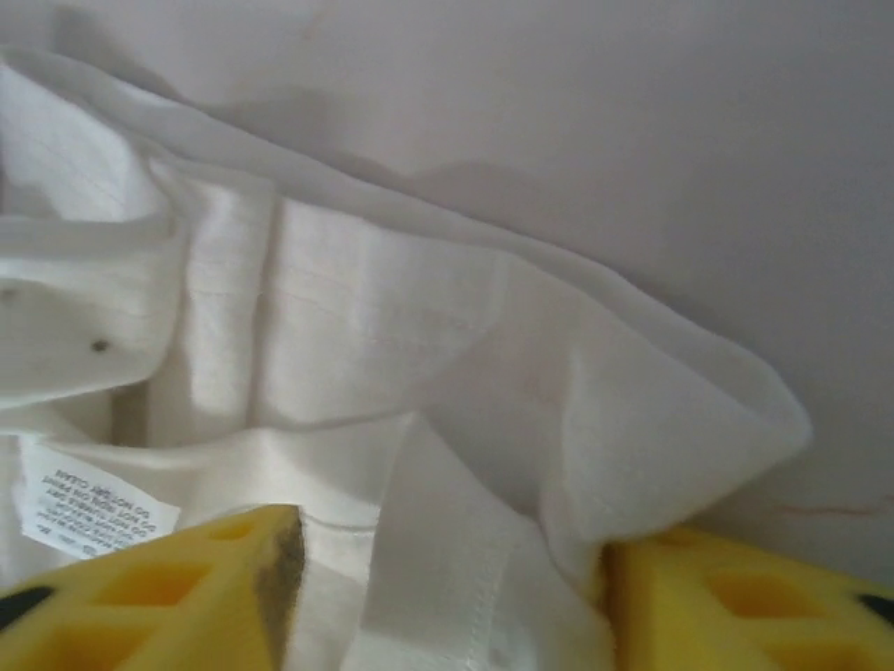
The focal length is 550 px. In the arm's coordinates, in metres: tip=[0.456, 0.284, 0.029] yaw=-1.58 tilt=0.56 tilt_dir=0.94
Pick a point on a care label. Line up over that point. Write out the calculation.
Care label: at (84, 510)
Going straight down, the gripper lands at: (452, 531)
Offset right in the picture ≈ -0.070 m
Offset up in the picture ≈ -0.004 m
Picture right, in the arm's axes = (cos(yaw), sin(yaw)) = (cos(-1.58), sin(-1.58)) = (-0.009, -1.000)
Picture up, in the arm's axes = (-sin(yaw), cos(yaw)) = (1.000, -0.009)
Move = offset right * picture right + offset up * picture up = -0.070 * (-0.009, -1.000) + (-0.004) * (1.000, -0.009) = (-0.003, 0.070) m
New position = tip + move = (0.456, 0.284) + (-0.003, 0.070) = (0.453, 0.354) m
Distance to move = sqrt((-0.003)^2 + 0.070^2) = 0.070 m
Lined up before the move (within 0.02 m)? 0.070 >= 0.02, so no
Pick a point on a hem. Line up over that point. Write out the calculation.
Hem: at (461, 559)
Going straight down, the gripper lands at: (452, 531)
Offset right in the picture ≈ 0.007 m
Offset up in the picture ≈ 0.003 m
Picture right, in the arm's axes = (cos(yaw), sin(yaw)) = (cos(-1.58), sin(-1.58)) = (-0.009, -1.000)
Picture up, in the arm's axes = (-sin(yaw), cos(yaw)) = (1.000, -0.009)
Move = offset right * picture right + offset up * picture up = 0.007 * (-0.009, -1.000) + 0.003 * (1.000, -0.009) = (0.003, -0.007) m
New position = tip + move = (0.456, 0.284) + (0.003, -0.007) = (0.459, 0.277) m
Distance to move = sqrt(0.003^2 + (-0.007)^2) = 0.008 m
Lined up before the move (within 0.02 m)? 0.008 < 0.02, so yes
